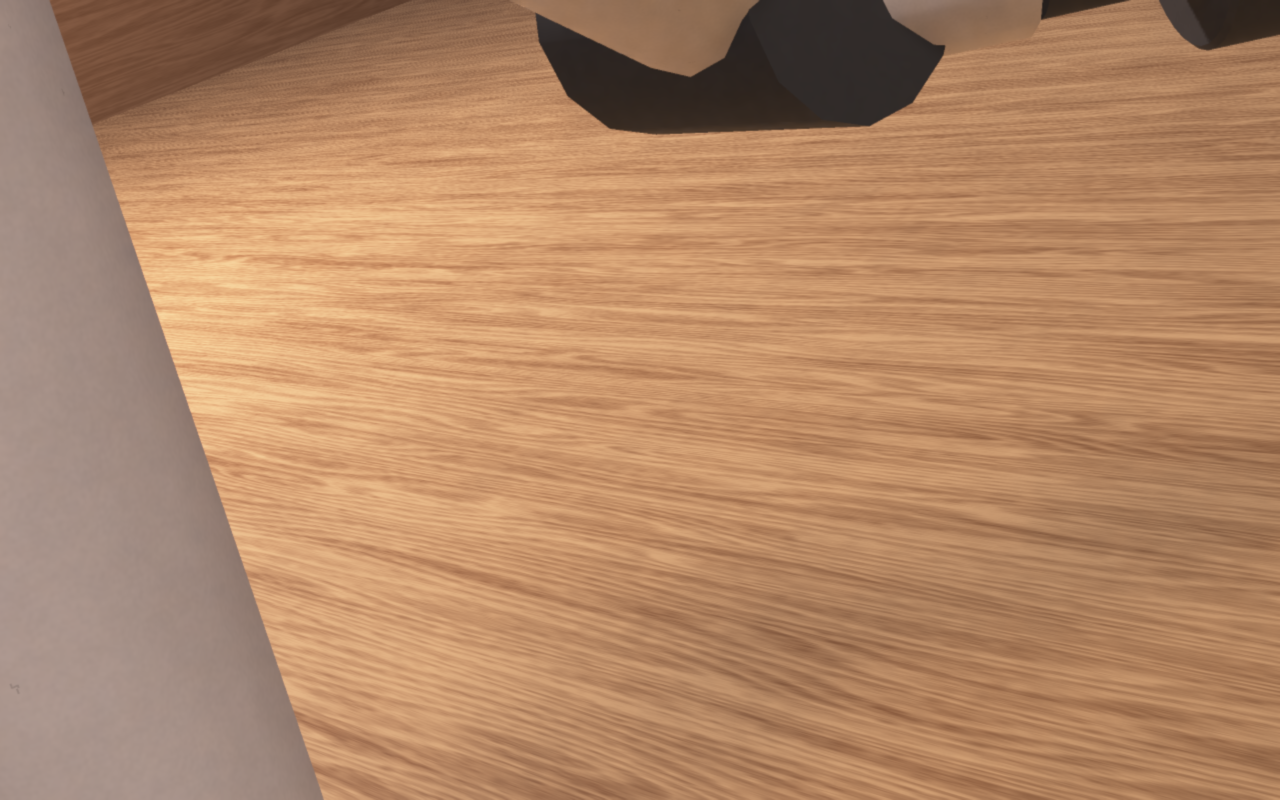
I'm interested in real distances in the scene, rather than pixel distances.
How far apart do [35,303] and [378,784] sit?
21.74 inches

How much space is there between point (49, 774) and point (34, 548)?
25 mm

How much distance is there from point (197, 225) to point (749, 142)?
0.69 m

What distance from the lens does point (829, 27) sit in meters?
0.42

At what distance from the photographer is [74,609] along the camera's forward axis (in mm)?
190

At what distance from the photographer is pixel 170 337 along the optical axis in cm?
150.3

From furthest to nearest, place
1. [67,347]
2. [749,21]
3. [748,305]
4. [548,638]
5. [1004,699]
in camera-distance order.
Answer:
[748,305], [548,638], [1004,699], [749,21], [67,347]

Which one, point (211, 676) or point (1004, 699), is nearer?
point (211, 676)

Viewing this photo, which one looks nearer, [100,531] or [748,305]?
[100,531]

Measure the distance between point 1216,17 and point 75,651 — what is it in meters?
0.35

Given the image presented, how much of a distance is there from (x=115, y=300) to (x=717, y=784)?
0.48 meters

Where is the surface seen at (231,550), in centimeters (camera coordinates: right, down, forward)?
(-4.9, 1.8, 21.4)

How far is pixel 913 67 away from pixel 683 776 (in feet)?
1.01

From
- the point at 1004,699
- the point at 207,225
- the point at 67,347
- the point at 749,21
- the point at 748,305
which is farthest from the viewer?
the point at 207,225

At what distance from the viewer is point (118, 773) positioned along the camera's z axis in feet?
0.64

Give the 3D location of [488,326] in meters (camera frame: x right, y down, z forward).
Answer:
(-0.107, -0.052, 1.265)

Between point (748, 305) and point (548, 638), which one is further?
point (748, 305)

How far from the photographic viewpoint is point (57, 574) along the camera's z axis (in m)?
0.19

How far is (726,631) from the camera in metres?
0.75

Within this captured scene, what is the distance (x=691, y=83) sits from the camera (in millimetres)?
435

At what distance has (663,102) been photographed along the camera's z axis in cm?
45.2

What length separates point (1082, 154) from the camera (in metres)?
1.24

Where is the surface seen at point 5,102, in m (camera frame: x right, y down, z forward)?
(-0.065, -0.030, 0.183)
